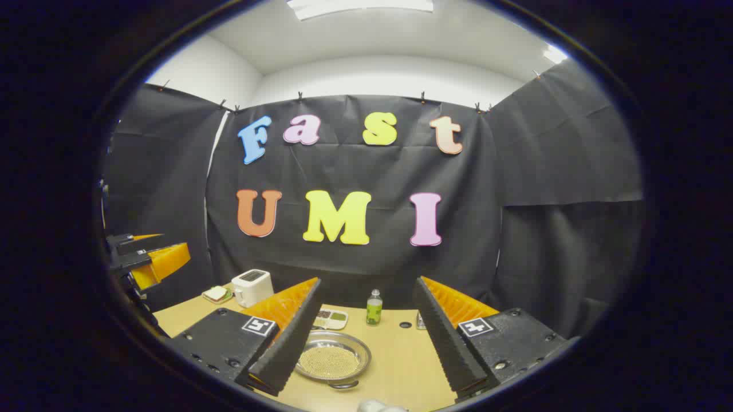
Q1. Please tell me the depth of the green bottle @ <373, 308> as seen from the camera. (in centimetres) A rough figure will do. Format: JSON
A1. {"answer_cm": 63}

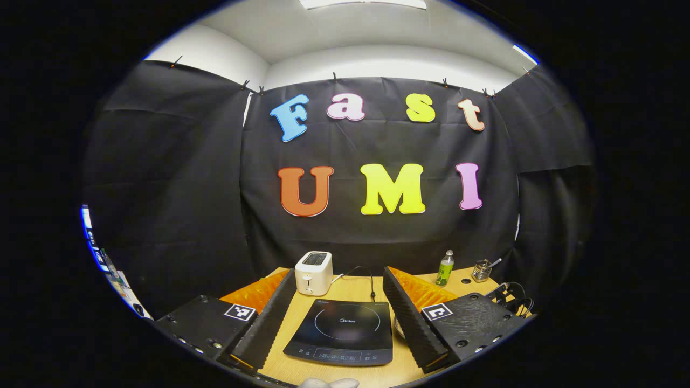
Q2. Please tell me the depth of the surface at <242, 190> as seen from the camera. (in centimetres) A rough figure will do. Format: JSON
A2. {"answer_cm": 91}

